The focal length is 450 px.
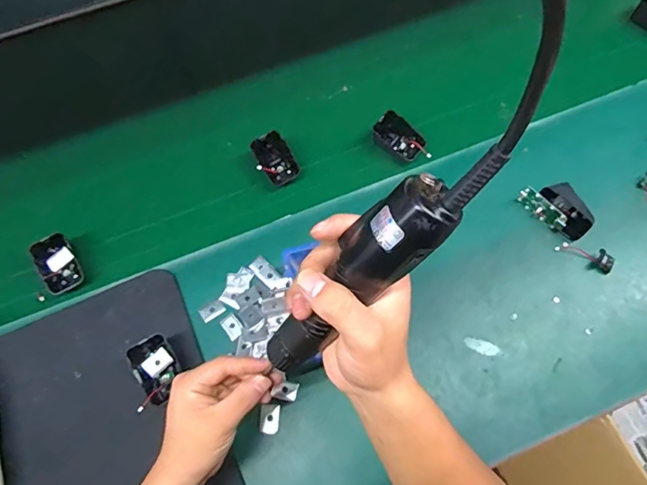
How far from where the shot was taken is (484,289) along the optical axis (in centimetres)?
54.1

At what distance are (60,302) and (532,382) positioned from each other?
1.823ft

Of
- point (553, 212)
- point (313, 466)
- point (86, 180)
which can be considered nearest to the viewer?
point (313, 466)

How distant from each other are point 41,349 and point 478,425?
498 millimetres

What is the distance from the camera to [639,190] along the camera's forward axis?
1.877ft

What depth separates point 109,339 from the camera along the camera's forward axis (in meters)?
0.541

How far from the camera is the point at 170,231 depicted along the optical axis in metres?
0.597

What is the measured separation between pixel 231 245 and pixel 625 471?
57.3 centimetres

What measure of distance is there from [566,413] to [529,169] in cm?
30.1

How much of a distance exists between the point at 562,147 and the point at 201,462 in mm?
568

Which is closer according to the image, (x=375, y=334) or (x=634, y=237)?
(x=375, y=334)

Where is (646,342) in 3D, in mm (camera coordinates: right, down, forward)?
(358, 110, 499)

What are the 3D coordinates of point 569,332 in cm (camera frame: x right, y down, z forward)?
(27.8, 10.2, 51.3)

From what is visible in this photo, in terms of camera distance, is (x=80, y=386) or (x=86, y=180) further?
(x=86, y=180)

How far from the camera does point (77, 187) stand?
0.646 m

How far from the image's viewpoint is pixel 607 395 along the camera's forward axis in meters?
0.477

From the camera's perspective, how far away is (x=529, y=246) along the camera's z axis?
1.823 feet

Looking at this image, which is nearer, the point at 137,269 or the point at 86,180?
the point at 137,269

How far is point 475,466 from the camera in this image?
13.23 inches

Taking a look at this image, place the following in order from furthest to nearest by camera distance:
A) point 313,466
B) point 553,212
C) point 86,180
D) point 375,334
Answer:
point 86,180
point 553,212
point 313,466
point 375,334

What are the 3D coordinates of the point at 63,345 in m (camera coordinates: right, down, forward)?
(-0.303, 0.120, 0.541)

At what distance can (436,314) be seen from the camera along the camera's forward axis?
0.530 metres

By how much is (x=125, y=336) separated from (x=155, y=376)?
70 mm
